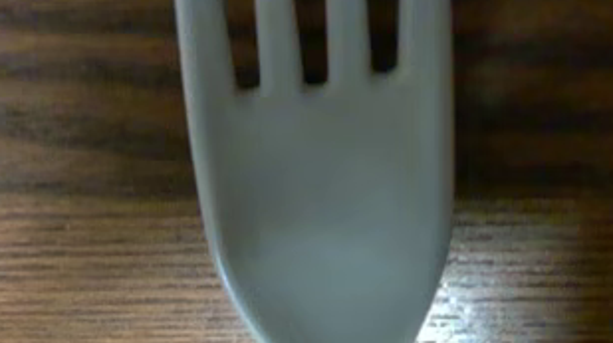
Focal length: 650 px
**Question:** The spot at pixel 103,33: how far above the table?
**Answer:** 0.0 centimetres

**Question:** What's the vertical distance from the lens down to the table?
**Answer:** 6.3 centimetres

